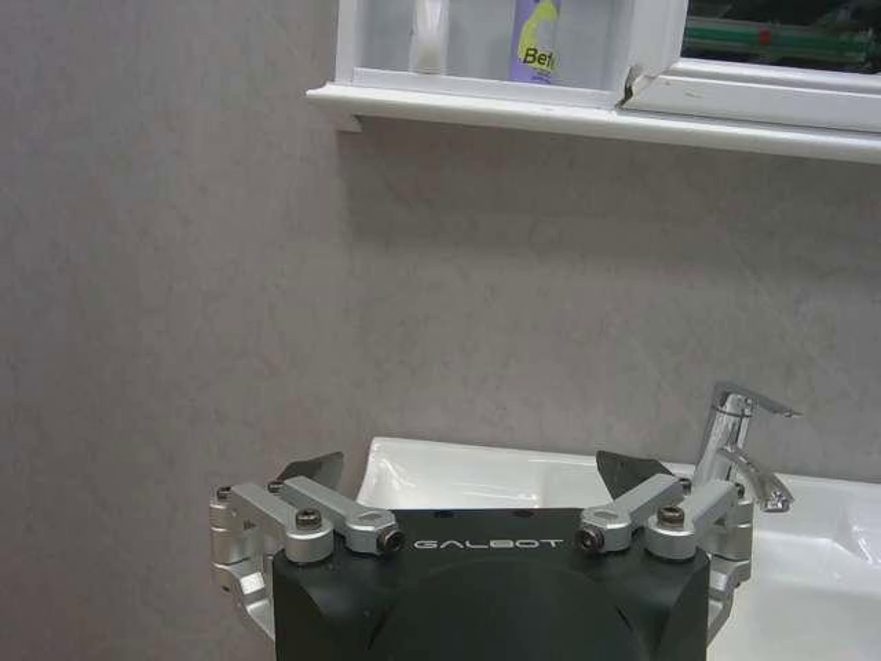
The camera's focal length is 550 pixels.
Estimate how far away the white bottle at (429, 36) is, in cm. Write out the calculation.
Actual size ≈ 3.3 cm
Edge pixels: (411, 36), (446, 37)
Apparent size = √((446 - 411)² + (37 - 36)²) = 35 px
Depth = focal length × actual size / apparent size = 550 × 3.3 / 35 = 51.9 cm
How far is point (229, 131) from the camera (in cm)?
62.6
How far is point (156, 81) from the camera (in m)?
0.619
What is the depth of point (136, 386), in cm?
68.0
